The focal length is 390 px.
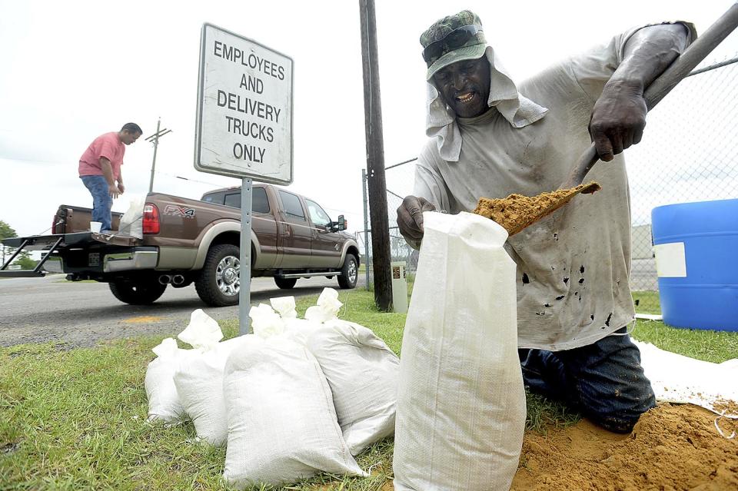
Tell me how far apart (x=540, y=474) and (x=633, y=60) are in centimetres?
138

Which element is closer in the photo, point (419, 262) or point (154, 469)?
point (419, 262)

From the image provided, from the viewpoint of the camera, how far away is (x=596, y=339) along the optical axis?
160cm

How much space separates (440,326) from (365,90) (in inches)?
194

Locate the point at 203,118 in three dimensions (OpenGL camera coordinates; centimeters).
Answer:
(-96, 74, -226)

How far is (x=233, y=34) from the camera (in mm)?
2432

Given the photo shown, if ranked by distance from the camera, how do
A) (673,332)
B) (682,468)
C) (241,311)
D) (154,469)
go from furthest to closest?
(673,332) → (241,311) → (154,469) → (682,468)

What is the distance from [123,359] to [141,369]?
12.9 inches

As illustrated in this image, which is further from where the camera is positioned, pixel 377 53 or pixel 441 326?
pixel 377 53

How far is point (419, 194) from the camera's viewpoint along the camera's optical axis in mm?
1856

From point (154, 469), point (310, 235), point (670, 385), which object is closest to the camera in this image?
point (154, 469)

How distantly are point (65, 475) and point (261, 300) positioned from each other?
5.61 m

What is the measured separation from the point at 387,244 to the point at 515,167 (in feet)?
12.2

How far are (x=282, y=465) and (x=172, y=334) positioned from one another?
2.78 metres

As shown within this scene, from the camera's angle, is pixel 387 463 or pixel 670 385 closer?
pixel 387 463

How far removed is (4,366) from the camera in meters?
2.46

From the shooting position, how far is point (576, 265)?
1.65 metres

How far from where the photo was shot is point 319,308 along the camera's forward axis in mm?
2039

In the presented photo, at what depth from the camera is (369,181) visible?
17.1 feet

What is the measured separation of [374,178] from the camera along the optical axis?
5164mm

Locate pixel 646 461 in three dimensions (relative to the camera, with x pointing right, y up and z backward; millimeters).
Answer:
(781, -609, -1099)

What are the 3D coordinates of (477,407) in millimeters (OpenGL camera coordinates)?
(285, -425, -1022)

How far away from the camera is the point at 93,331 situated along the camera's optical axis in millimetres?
3689
